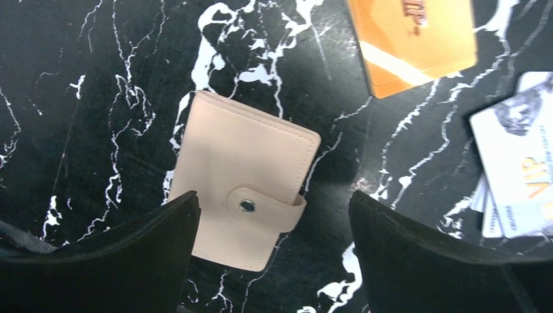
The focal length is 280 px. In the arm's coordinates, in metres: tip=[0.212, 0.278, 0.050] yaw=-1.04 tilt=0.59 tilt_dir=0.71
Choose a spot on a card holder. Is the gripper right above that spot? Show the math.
Card holder: at (246, 156)
Going straight down, the gripper lands at: (277, 183)
Offset right in the image ≈ -0.017 m
Offset up in the image ≈ 0.016 m
Image right, in the arm's axes = (cos(yaw), sin(yaw)) = (cos(-1.04), sin(-1.04)) = (0.506, -0.862)
Image up, in the arm's axes = (-sin(yaw), cos(yaw)) = (0.862, 0.506)
Move = offset right × image right + offset up × image up = -0.017 × (0.506, -0.862) + 0.016 × (0.862, 0.506) = (0.005, 0.023) m
Goal = tip + move = (0.212, 0.278) + (0.005, 0.023) = (0.217, 0.301) m
Distance to move = √(0.005² + 0.023²) = 0.024 m
Lined up (within 0.02 m)? 0.024 ≥ 0.02, so no
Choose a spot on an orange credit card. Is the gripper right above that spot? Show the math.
Orange credit card: at (415, 32)
Going straight down, the gripper lands at: (277, 183)
Offset right in the image ≈ 0.071 m
Offset up in the image ≈ 0.082 m
Image right, in the arm's axes = (cos(yaw), sin(yaw)) = (cos(-1.04), sin(-1.04)) = (0.506, -0.862)
Image up, in the arm's axes = (-sin(yaw), cos(yaw)) = (0.862, 0.506)
Move = offset right × image right + offset up × image up = 0.071 × (0.506, -0.862) + 0.082 × (0.862, 0.506) = (0.107, -0.020) m
Goal = tip + move = (0.212, 0.278) + (0.107, -0.020) = (0.319, 0.258) m
Distance to move = √(0.107² + (-0.020)²) = 0.109 m
Lined up (within 0.02 m)? 0.109 ≥ 0.02, so no
